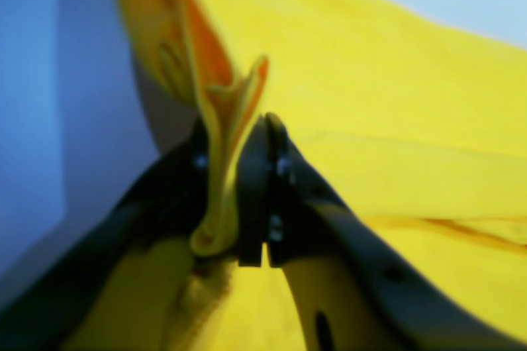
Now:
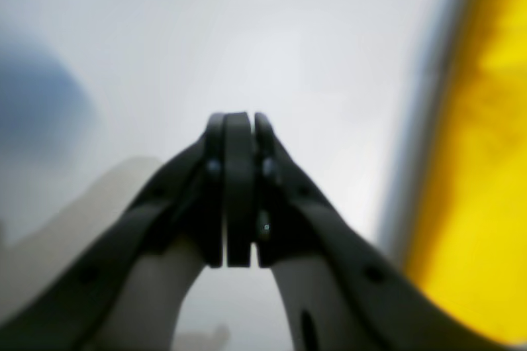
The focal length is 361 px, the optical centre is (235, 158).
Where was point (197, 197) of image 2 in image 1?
on the gripper
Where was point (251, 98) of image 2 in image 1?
hidden
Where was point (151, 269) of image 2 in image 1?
on the gripper
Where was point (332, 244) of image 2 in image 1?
on the gripper
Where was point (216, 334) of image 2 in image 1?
out of view
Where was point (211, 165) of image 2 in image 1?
on the gripper
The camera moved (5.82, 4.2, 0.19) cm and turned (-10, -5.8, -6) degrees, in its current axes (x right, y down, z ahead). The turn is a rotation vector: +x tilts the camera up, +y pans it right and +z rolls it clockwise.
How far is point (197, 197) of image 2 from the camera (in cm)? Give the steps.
Match in image 1: it moves with the camera, so can't triangulate
Depth by eye ≈ 8.8 cm
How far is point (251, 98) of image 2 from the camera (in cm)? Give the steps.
Match in image 1: hidden, so can't triangulate
Depth by eye ≈ 17.3 cm
